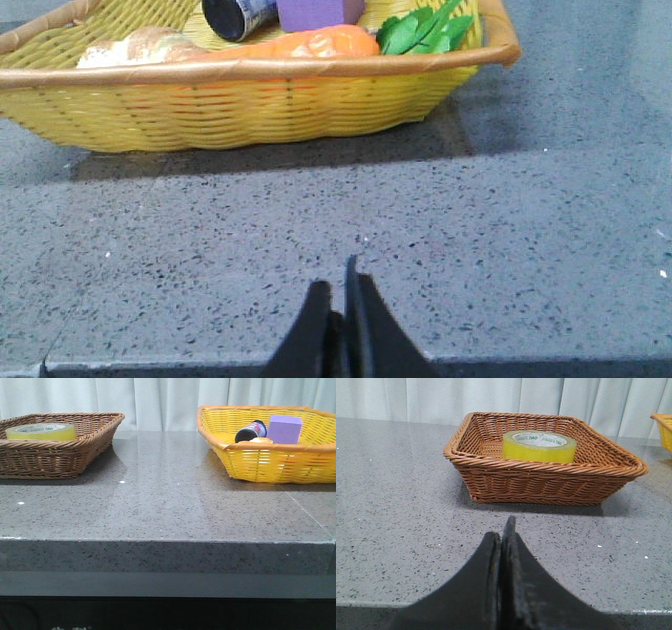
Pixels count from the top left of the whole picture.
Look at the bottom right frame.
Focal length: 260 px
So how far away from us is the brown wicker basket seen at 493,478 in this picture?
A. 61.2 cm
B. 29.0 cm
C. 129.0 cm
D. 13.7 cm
B. 29.0 cm
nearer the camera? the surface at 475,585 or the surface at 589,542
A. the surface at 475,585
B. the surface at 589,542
A. the surface at 475,585
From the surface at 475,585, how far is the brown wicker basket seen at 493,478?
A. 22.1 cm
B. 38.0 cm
A. 22.1 cm
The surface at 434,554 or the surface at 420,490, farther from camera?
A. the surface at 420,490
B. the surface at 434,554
A. the surface at 420,490
